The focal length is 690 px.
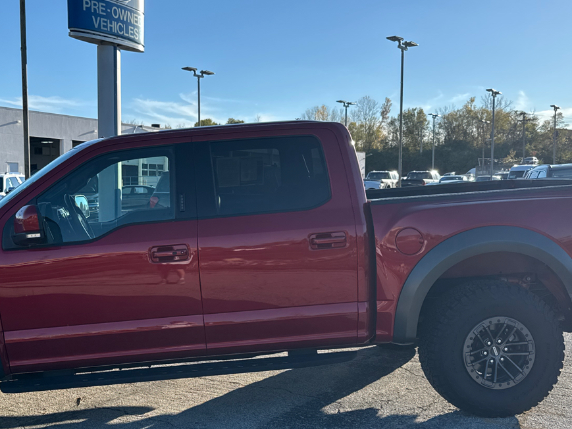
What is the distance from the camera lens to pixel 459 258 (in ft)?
15.0

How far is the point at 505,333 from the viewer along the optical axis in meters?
4.66

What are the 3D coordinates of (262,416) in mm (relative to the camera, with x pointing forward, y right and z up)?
(4756, -163, -1408)

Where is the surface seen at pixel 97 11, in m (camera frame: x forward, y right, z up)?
(14.84, -4.15, 4.46)

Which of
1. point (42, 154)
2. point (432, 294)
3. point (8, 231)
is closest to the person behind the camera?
point (8, 231)

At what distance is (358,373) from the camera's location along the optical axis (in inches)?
229

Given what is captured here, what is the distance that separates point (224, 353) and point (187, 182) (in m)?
1.11

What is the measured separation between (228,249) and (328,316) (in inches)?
31.3

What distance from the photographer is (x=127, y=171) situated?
4.30m

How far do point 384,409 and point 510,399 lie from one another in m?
0.83

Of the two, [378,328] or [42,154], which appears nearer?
[378,328]

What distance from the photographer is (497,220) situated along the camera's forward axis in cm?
466

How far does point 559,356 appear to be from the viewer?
4656mm

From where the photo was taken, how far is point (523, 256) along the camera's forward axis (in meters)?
4.81

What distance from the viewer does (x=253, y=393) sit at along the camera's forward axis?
5331 mm

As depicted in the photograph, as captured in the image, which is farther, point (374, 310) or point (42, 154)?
point (42, 154)

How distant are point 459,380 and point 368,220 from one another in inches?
47.9

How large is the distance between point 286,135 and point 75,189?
1419 millimetres

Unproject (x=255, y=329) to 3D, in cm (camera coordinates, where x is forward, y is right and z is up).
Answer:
(428, -19, -73)

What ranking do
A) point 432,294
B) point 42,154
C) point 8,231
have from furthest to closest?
point 42,154, point 432,294, point 8,231

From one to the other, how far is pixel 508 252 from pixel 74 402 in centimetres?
331

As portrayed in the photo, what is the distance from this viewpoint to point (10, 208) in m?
4.08
